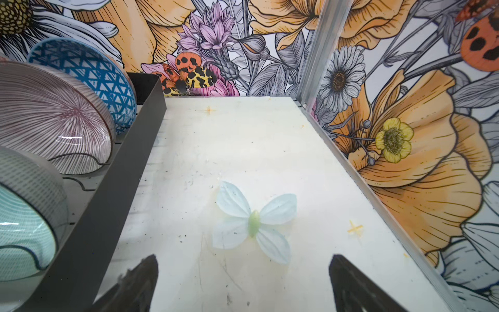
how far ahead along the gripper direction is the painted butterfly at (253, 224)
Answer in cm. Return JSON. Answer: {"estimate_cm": 9.1}
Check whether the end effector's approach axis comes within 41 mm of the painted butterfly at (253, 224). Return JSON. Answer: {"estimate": false}
